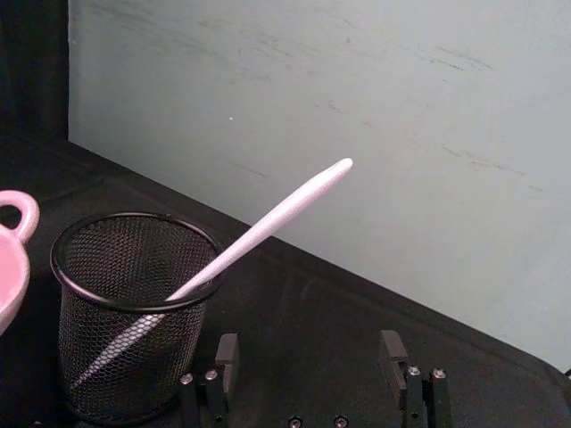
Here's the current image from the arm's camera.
the cup at (x=170, y=358) observed depth - 19.4cm
shallower of the surface at (x=176, y=412) and the surface at (x=313, y=268) - the surface at (x=176, y=412)
distant one of the surface at (x=212, y=266), the surface at (x=483, y=146) - the surface at (x=483, y=146)
the surface at (x=432, y=160) range from camera - 64.8cm
the surface at (x=335, y=13) z distance from camera - 61.1cm
the surface at (x=478, y=155) z distance from camera - 62.2cm
